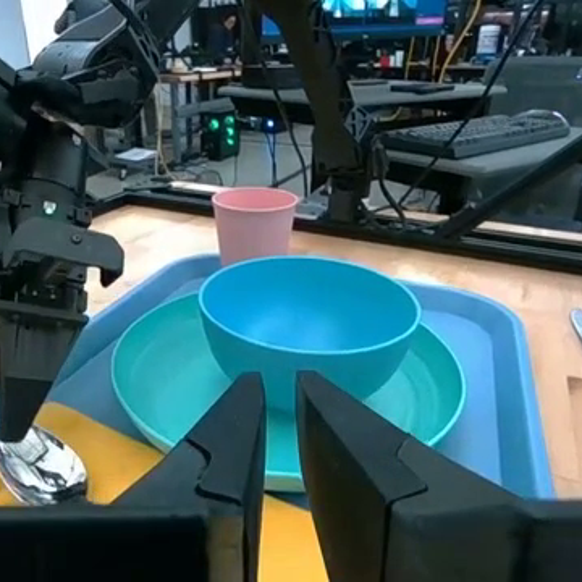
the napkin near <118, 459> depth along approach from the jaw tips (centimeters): 18
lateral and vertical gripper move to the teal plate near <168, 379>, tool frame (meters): left 0.06, then down 0.15
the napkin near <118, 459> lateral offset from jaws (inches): left 3
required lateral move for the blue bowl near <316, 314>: right
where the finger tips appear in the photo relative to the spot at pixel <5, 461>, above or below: above
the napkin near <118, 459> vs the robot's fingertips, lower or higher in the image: lower
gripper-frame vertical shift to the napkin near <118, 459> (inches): down 6
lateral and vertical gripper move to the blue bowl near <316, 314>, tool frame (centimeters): right 6, then down 10
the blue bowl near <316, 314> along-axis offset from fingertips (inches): 12
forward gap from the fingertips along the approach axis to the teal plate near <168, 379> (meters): 0.27
